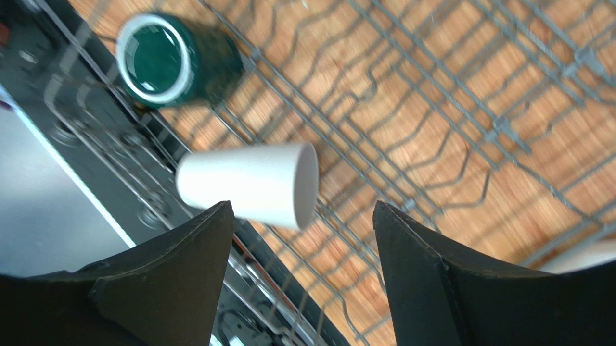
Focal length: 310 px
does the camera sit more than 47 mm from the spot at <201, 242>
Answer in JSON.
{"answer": true}
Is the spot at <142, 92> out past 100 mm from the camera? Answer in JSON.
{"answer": true}
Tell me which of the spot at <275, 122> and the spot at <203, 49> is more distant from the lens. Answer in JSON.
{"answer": "spot at <275, 122>"}
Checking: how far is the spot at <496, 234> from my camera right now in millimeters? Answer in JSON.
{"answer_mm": 331}
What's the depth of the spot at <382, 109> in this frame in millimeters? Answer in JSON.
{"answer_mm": 327}
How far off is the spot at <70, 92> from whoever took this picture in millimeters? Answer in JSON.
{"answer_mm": 398}
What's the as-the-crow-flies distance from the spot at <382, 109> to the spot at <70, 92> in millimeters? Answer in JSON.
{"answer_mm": 393}
